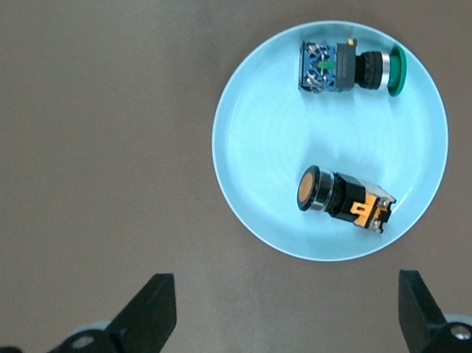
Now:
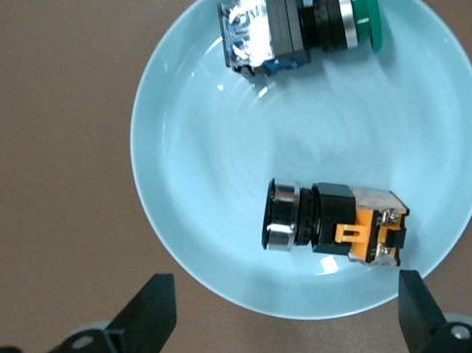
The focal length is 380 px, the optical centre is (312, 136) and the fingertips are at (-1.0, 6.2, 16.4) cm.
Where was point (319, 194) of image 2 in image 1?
[345, 181]
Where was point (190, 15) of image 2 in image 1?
[275, 40]
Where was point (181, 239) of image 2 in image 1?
[233, 194]
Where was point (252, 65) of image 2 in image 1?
[318, 89]
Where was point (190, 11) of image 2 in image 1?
[276, 37]
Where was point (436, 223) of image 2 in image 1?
[402, 210]
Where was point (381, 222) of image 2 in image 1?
[378, 205]
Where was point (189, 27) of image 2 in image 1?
[270, 48]
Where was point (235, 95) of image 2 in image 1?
[289, 101]
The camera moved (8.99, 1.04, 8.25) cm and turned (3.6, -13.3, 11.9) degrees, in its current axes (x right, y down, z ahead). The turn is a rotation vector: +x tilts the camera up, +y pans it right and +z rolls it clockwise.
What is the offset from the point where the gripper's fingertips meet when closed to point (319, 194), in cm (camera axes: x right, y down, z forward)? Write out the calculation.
In image 1: (345, 181)
Lens distortion: small
Corrected for the turn = (345, 181) rotated by (-3.6, 13.3, -11.9) degrees = (449, 191)
Shift in x = 449 - 319 = 130 px
Pixels from centre = 449 - 312 = 137 px
Depth = (focal length · move right - pixels from centre · move ahead) / shift = (380 · 8.99 - 137 · 8.25) / 130 = (3416.2 - 1130.25) / 130 = 2285.95 / 130 = 17.6 cm
Right of the camera = (x - centre x) · depth / focal length = (319 - 312) · 17.6 / 380 = 0.3 cm
Down from the camera = (y - centre y) · depth / focal length = (194 - 136) · 17.6 / 380 = 2.7 cm
From the fingertips = (right, down, depth) - fingertips = (0.3, 2.7, 17.6) - (-1.0, 6.2, 16.4) = (1.3, -3.5, 1.2) cm
Would the fingertips close on that exact spot? no
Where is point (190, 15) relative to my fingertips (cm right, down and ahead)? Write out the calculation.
In image 1: (275, 40)
Lens distortion: small
Corrected for the turn = (275, 40) rotated by (-3.6, 13.3, -11.9) degrees = (347, 65)
Shift in x = 347 - 190 = 157 px
Pixels from centre = 347 - 312 = 35 px
Depth = (focal length · move right - pixels from centre · move ahead) / shift = (380 · 8.99 - 35 · 8.25) / 157 = (3416.2 - 288.75) / 157 = 3127.45 / 157 = 19.9 cm
Right of the camera = (x - centre x) · depth / focal length = (190 - 312) · 19.9 / 380 = -6.4 cm
Down from the camera = (y - centre y) · depth / focal length = (15 - 136) · 19.9 / 380 = -6.3 cm
From the fingertips = (right, down, depth) - fingertips = (-6.4, -6.3, 19.9) - (-1.0, 6.2, 16.4) = (-5.4, -12.5, 3.5) cm
Would the fingertips close on that exact spot? no
